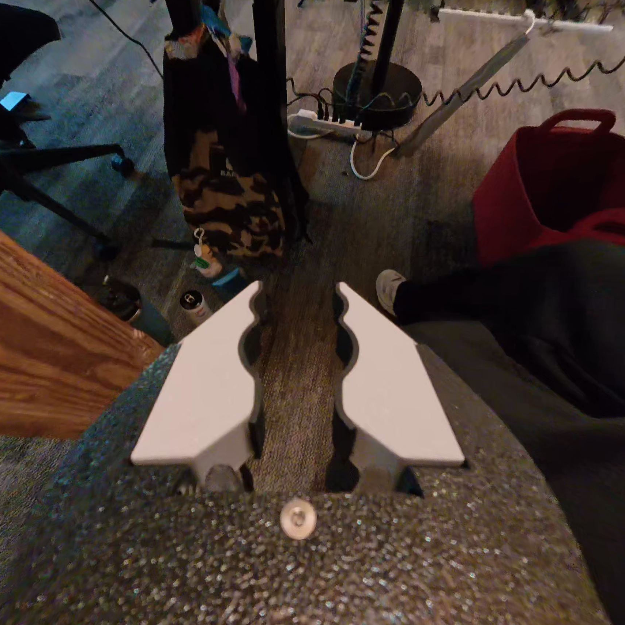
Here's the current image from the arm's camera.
Q: Which is further off, the point at (40,323) or the point at (538,377)?
A: point at (40,323)
Q: If you measured straight from the point at (541,184) to the point at (40,323) with a ruler, what would you get? Answer in centimetres.
A: 127.1
Q: The point at (551,586) is how far from the camera? Answer in centimetres.
A: 4.7
Q: distance from camera to the point at (22,455)? Answer in centimetres.
A: 67.4
Q: Estimate depth: the point at (331,451). Answer in centimetres.
A: 70.9
